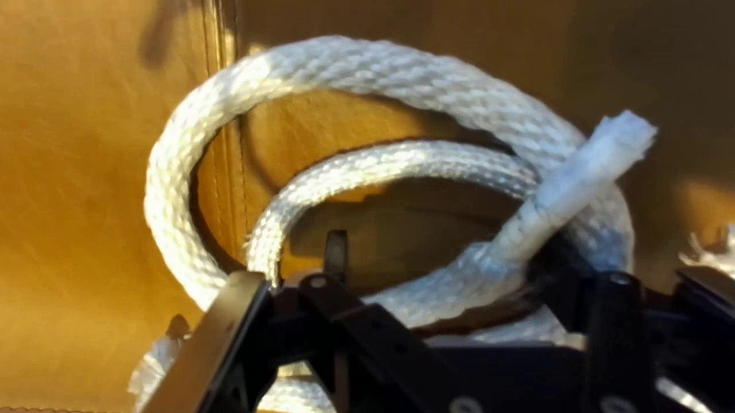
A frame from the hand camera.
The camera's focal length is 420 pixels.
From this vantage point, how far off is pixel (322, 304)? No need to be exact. 11 cm.
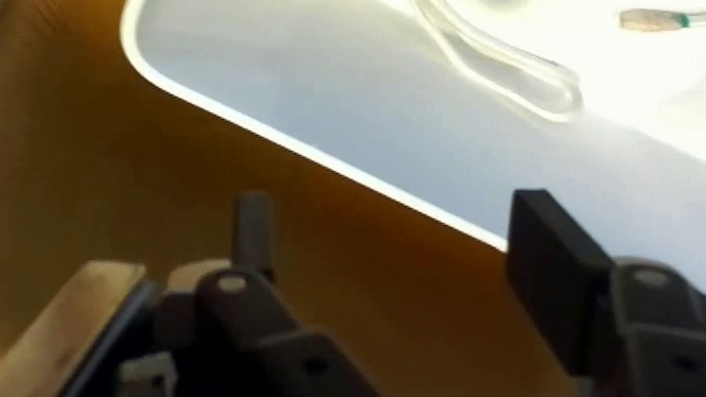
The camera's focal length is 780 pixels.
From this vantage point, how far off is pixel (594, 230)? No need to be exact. 43 cm.
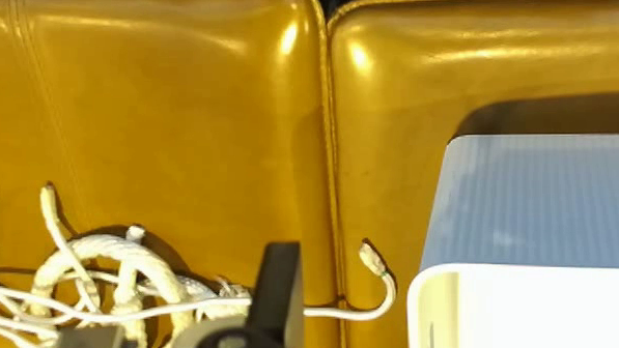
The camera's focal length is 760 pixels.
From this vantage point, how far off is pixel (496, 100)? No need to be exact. 51 cm.
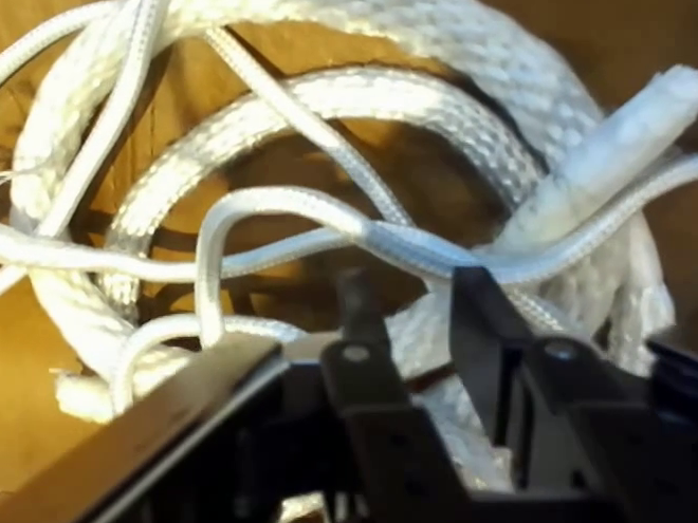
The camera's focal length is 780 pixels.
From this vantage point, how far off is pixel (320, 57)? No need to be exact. 21 cm.
